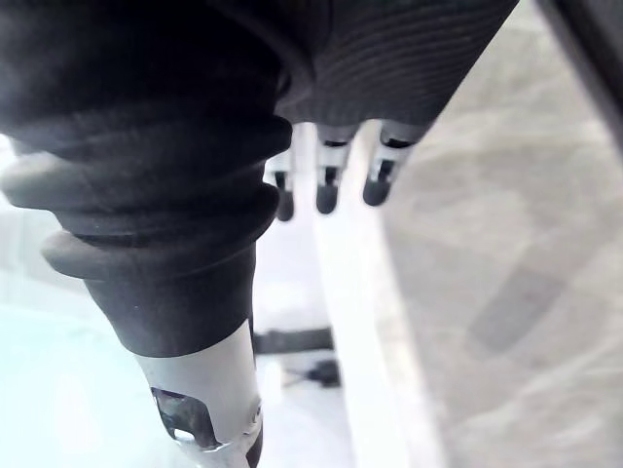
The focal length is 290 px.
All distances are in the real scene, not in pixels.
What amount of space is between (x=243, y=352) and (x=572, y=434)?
272 millimetres

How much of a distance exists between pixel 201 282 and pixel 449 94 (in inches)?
2.94

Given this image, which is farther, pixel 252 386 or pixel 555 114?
pixel 555 114

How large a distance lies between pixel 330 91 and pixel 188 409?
0.268ft

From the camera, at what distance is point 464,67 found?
0.217ft

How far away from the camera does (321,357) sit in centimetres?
60.1

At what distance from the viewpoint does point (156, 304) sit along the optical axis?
56mm

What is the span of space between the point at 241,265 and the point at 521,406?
0.27 metres

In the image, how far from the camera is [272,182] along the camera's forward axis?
0.417 feet

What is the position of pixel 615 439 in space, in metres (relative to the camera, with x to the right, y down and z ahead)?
(0.224, 0.139, 0.203)

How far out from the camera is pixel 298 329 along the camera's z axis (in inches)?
24.62

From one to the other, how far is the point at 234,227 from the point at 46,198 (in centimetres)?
2.8

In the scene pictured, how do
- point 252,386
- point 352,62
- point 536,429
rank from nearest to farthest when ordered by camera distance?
point 352,62 → point 252,386 → point 536,429

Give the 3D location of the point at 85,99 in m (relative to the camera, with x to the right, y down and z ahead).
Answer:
(-0.027, -0.018, 0.036)

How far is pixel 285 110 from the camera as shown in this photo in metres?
0.07

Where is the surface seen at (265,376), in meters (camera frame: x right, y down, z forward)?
(-0.079, 0.269, 0.607)

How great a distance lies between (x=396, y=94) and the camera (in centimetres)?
7.2

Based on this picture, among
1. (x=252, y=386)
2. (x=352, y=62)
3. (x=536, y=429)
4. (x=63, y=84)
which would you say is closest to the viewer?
(x=63, y=84)

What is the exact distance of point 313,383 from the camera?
59.0 cm

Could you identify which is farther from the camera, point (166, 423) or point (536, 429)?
point (536, 429)

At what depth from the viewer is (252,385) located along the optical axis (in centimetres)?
8.4

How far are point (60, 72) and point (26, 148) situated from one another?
0.02 metres

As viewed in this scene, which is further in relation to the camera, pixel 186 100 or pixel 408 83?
pixel 408 83
